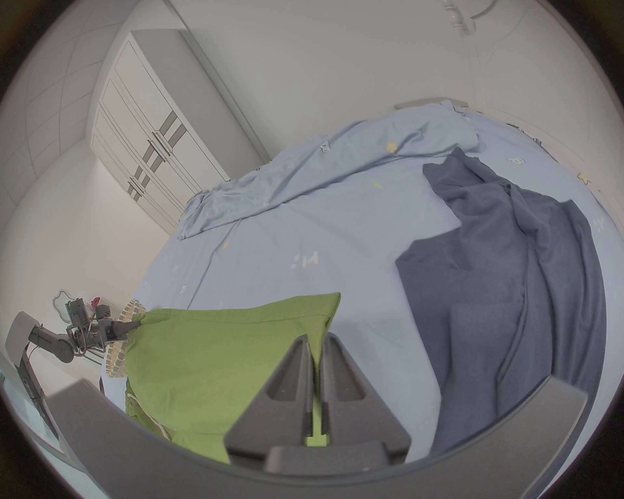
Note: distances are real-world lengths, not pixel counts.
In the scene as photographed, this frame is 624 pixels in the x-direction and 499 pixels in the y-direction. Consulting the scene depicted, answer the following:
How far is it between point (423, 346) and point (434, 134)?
47.0cm

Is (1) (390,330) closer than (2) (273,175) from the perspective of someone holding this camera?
Yes

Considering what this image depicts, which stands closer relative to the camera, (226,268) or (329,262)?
(329,262)

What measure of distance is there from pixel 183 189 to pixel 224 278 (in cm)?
137.9

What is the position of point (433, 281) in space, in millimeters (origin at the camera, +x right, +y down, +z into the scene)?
(140, 36, 165)

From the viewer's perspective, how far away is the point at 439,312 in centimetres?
14.3

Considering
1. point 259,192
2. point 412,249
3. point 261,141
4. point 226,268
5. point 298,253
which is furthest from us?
point 261,141

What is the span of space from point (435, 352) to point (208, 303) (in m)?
0.401

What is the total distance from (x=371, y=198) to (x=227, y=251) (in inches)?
15.24

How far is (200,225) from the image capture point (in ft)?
2.160

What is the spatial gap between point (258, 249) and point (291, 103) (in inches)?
51.53

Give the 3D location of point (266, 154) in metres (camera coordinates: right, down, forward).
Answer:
(-0.414, -0.884, 1.405)

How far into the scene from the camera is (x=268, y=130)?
4.034 ft

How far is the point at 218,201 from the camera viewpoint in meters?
0.663

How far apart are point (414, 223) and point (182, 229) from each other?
101.4cm

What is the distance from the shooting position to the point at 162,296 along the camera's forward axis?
1.536 feet

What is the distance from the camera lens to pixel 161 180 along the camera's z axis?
3.747 ft

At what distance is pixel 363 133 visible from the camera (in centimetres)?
41.3

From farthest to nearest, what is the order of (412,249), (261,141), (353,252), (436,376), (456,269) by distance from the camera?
1. (261,141)
2. (353,252)
3. (412,249)
4. (456,269)
5. (436,376)

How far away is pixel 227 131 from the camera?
106.5cm

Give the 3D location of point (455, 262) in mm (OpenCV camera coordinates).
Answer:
(171, 16, 161)

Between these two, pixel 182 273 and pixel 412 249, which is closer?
pixel 412 249

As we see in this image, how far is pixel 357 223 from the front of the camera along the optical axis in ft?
0.955
